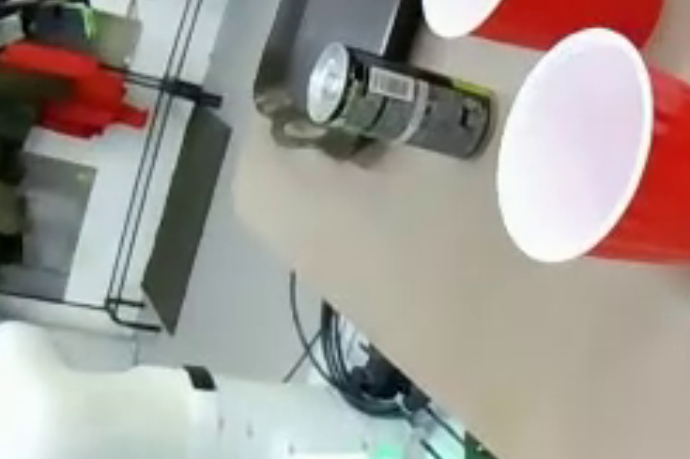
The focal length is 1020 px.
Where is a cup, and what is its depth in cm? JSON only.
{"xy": [626, 164], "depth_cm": 41.0}
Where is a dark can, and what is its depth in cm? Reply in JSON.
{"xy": [364, 94], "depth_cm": 63.7}
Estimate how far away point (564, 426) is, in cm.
55.1
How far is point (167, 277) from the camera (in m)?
4.40
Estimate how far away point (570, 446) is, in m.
0.55
